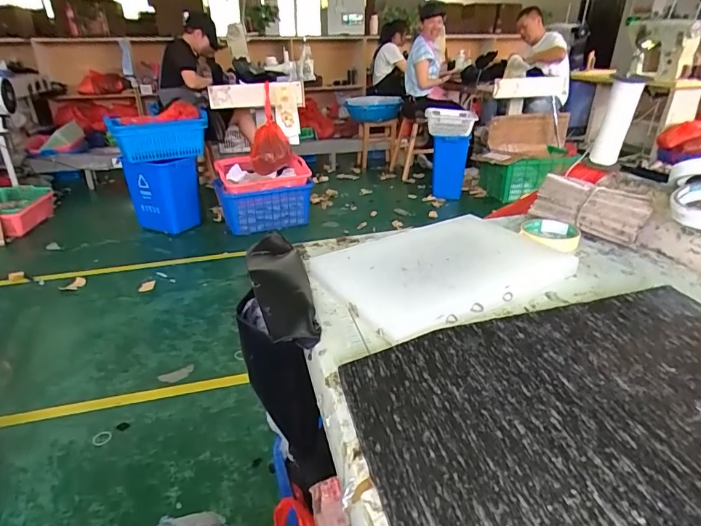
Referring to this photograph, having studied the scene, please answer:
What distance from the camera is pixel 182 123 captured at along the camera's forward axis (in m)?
2.293

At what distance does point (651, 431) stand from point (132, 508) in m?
1.245

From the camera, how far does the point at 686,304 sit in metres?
0.487

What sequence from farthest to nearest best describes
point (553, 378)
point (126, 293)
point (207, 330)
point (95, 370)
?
point (126, 293) > point (207, 330) > point (95, 370) > point (553, 378)

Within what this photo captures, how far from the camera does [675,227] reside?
629 millimetres

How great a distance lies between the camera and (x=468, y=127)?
2.498 metres

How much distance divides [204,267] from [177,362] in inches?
32.25

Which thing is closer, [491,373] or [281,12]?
[491,373]

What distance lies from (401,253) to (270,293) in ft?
0.586

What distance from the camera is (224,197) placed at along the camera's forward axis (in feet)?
8.579

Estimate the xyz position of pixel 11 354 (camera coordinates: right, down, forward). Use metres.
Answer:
(-1.483, 0.402, 1.960)

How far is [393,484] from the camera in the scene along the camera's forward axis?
0.313 metres

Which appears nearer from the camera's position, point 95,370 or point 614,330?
point 614,330

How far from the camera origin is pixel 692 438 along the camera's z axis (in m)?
0.333

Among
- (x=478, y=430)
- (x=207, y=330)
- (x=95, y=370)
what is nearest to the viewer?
(x=478, y=430)

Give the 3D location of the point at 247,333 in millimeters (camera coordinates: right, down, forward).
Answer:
(-134, 92, 585)

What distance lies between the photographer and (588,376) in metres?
0.395

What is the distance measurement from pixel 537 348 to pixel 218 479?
3.586ft

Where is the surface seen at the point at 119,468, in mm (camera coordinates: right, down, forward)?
(-669, 596, 1300)

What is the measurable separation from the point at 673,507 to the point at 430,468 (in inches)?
6.05

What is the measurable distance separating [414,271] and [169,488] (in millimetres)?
1031

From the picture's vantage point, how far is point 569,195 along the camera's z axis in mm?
684

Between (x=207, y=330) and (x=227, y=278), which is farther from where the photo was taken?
(x=227, y=278)
